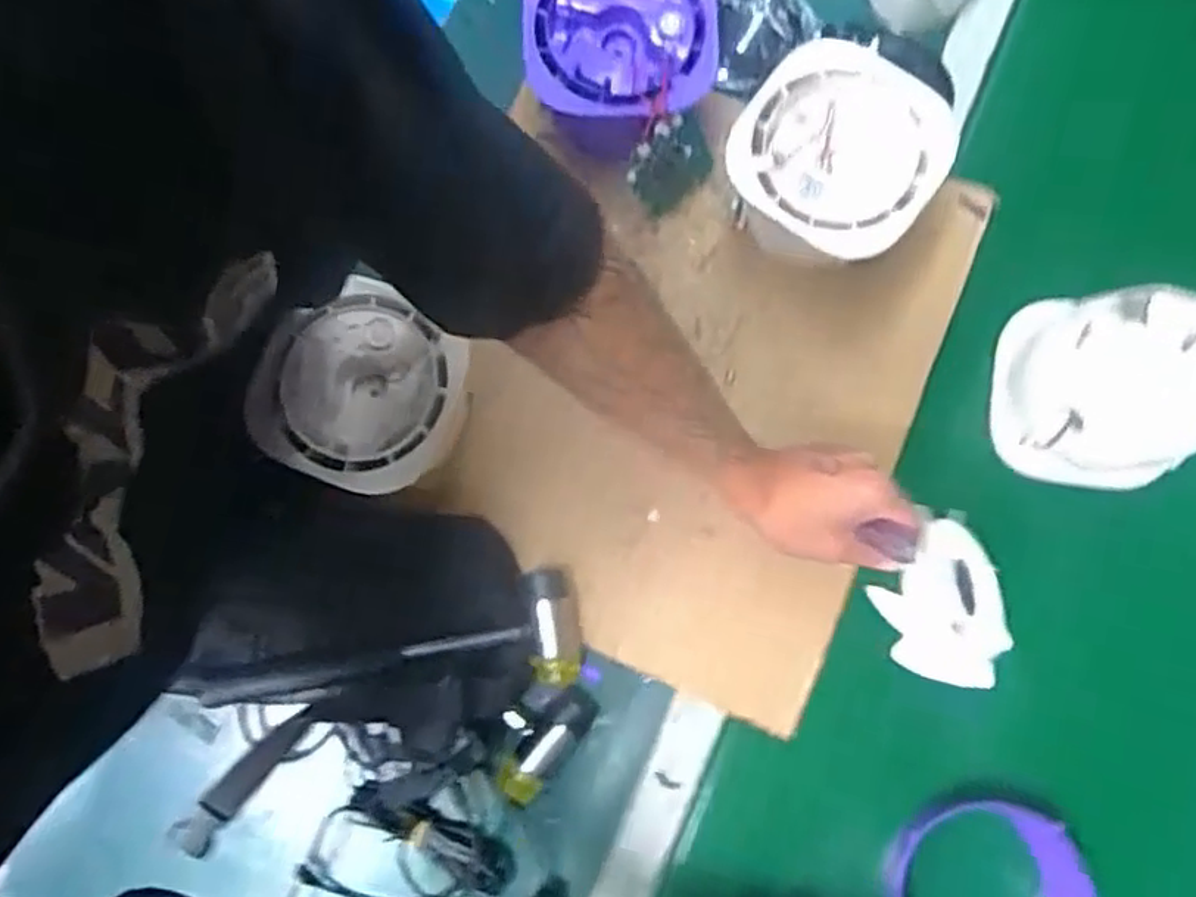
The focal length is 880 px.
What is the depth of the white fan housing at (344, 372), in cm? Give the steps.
Endpoints: (270, 342), (457, 437)
Real size ~ 14.7 cm
Size in the image = sqrt((457 - 270)**2 + (437 - 342)**2) = 210 px
Distance from the camera = focal length * real size / size in the image = 880 * 14.7 / 210 = 61.6 cm
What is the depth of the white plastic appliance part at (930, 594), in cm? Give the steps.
Endpoints: (940, 517), (941, 685)
Real size ~ 11.1 cm
Size in the image = sqrt((941 - 940)**2 + (685 - 517)**2) = 168 px
Distance from the camera = focal length * real size / size in the image = 880 * 11.1 / 168 = 58.1 cm
